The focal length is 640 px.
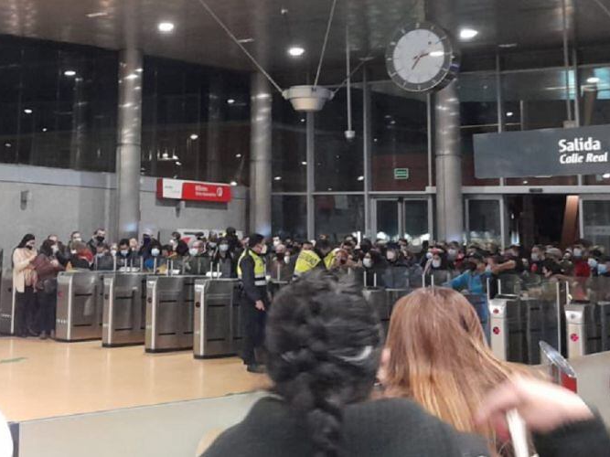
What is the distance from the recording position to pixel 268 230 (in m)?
15.3

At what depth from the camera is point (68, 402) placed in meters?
5.96

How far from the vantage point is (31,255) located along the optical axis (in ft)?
34.3

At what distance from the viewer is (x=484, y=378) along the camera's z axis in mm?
1470

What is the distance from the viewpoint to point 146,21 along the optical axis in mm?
11285

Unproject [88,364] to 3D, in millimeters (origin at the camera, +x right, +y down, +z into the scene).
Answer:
(-2749, 1724, 8191)

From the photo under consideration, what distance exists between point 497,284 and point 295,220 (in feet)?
23.4

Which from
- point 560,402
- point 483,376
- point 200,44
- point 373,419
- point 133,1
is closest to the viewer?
point 373,419

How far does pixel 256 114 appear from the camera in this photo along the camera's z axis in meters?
15.3

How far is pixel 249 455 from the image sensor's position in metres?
0.88

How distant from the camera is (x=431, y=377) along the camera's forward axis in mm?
1497

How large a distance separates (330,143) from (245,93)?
99.3 inches

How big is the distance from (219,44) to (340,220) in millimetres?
4964

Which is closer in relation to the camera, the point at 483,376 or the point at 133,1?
the point at 483,376

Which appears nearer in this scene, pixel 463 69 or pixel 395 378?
pixel 395 378

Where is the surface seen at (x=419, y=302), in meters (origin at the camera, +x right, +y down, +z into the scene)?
(0.29, 0.19, 1.60)

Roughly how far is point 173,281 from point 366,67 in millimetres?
7835

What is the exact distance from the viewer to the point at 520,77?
14.1 m

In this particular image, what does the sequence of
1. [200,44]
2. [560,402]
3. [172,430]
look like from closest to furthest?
[560,402], [172,430], [200,44]

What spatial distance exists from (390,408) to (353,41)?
1219 centimetres

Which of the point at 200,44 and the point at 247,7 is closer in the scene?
the point at 247,7

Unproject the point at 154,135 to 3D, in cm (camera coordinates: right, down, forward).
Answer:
(-341, -210, 1458)

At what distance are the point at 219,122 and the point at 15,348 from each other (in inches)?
313
